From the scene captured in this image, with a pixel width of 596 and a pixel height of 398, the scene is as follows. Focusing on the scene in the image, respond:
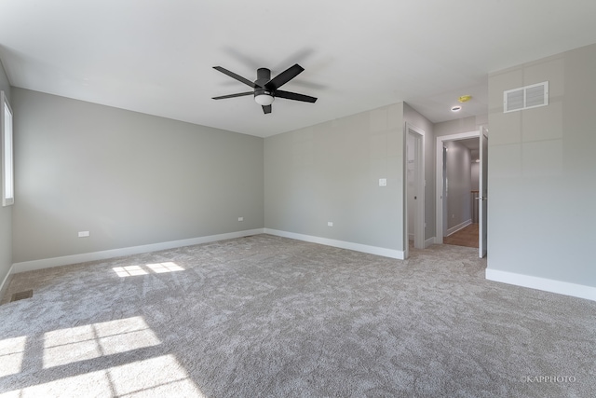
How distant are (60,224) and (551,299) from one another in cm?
625

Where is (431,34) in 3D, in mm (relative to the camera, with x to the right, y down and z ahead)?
(1246, -1528, 2316)

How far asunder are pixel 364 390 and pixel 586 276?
2821 millimetres

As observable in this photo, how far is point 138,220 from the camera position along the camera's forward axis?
14.5 feet

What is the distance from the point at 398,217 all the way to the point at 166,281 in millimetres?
3452

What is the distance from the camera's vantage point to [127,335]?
1.90m

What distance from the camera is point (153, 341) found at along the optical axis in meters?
1.80

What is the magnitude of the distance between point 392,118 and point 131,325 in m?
4.28

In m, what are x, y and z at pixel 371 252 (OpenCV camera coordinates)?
(1.29, 0.93, 4.38)

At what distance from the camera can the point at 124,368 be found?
152 cm

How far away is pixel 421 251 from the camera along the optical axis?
15.0ft

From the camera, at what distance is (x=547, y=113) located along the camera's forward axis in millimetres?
2697

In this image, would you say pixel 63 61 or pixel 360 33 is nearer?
pixel 360 33

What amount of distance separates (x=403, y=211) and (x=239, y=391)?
11.3 ft

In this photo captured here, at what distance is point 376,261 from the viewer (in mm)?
3869

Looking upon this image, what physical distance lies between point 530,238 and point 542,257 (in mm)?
227

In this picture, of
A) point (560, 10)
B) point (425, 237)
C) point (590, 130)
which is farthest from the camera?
point (425, 237)

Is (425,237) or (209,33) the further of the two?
(425,237)

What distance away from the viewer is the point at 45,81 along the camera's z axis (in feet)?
10.6

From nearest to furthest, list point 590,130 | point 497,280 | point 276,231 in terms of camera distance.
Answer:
point 590,130, point 497,280, point 276,231

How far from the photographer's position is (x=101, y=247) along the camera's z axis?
406cm

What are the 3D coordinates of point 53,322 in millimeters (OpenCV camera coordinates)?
(-2045, 1036, 2078)
